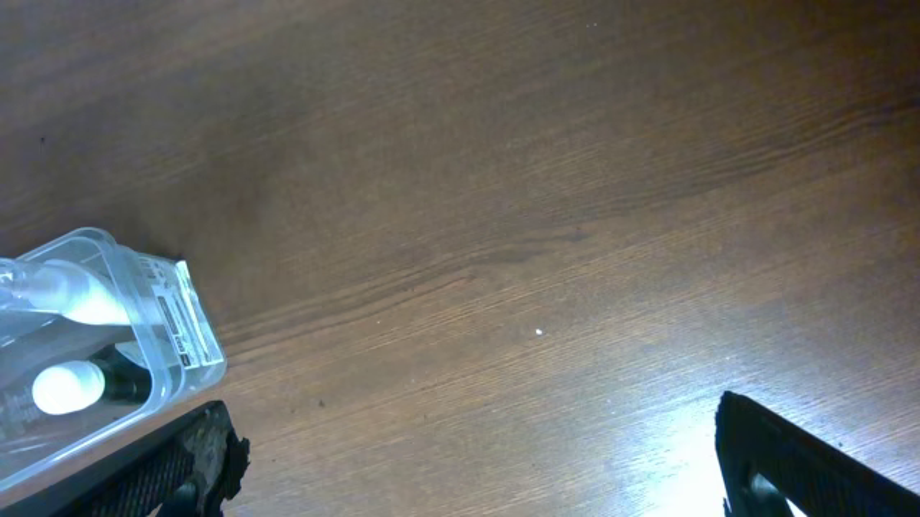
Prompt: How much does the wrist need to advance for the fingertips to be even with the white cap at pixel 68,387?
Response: About 14.9 cm

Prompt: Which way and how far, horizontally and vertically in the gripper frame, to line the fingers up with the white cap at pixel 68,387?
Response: 23.7 cm to the left, 11.8 cm down

